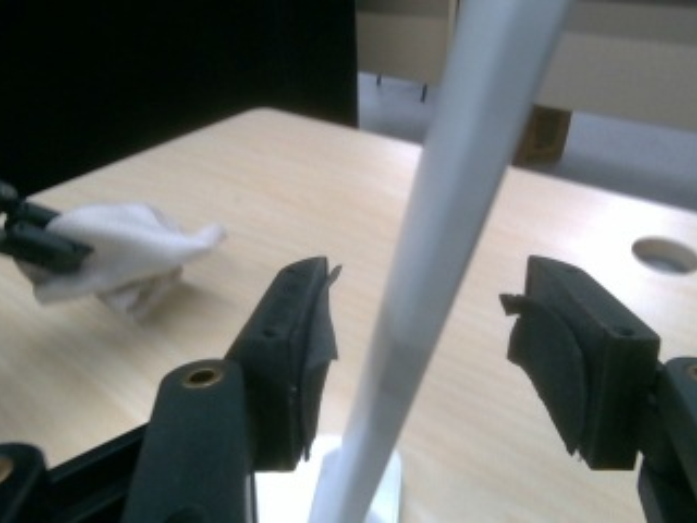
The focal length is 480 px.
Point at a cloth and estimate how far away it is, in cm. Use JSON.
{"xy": [129, 251], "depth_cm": 28.4}
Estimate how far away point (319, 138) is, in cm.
58.1
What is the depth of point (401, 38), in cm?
171.2
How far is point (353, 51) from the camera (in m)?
1.455
